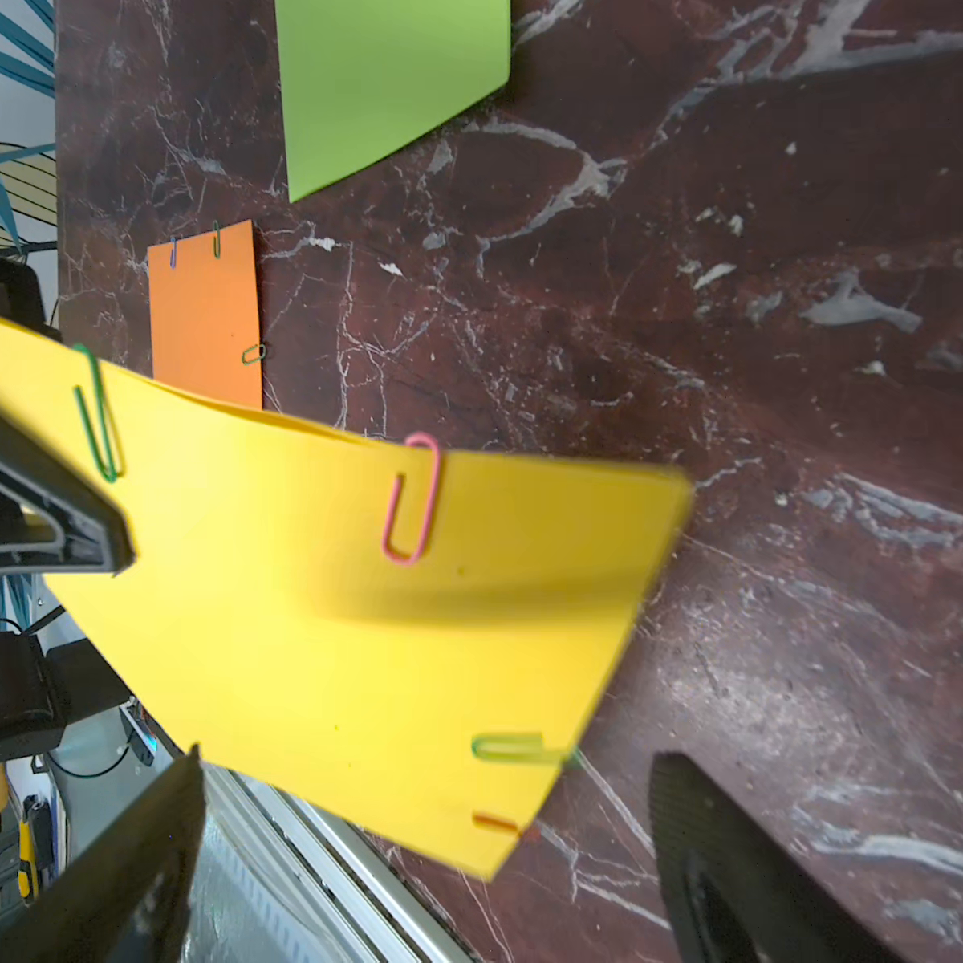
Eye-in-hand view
**In the camera view, does sliding the pink clip at 413,501 toward the green clip at 98,412 mean moving it right or left?**
left

**If a card slides sideways across the lens and the green clip at 98,412 is still visible after the pink clip at 413,501 is hidden, which side did the card come from, left or right?**
right

